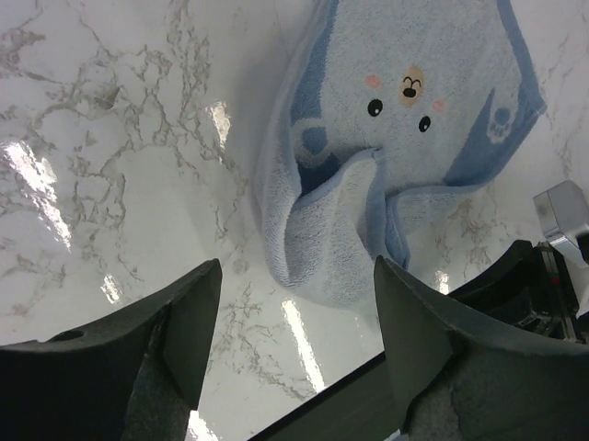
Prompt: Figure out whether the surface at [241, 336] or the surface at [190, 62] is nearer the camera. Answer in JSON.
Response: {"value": "surface at [190, 62]"}

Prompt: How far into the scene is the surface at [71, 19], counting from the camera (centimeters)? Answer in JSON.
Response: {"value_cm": 18.0}

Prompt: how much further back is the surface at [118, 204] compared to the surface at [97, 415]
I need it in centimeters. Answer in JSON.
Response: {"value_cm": 15.2}

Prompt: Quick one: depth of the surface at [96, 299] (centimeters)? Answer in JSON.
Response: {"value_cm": 22.7}

